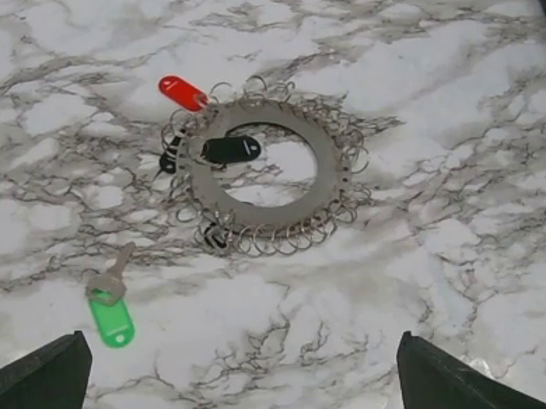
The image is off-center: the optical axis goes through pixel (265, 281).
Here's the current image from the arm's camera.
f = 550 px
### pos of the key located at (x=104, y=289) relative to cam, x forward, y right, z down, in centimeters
(38.1, -11.2, 0.6)

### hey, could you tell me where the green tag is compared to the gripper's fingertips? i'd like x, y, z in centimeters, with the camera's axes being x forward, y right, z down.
(22.3, -9.7, 0.8)

